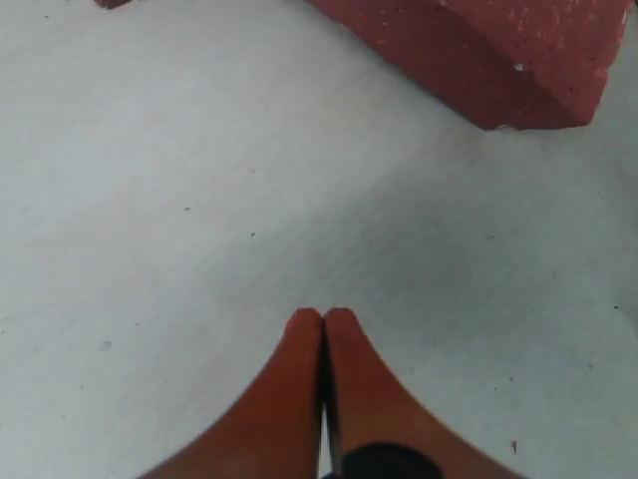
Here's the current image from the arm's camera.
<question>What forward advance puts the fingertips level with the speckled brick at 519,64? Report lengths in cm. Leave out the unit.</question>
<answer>7.1</answer>
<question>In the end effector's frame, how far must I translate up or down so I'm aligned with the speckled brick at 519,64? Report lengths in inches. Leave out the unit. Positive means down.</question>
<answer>-2.4</answer>
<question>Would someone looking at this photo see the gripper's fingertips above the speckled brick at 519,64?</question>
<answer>no</answer>
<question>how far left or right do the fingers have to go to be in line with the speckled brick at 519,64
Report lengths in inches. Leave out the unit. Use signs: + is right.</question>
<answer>2.6</answer>
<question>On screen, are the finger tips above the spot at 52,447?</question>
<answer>yes</answer>
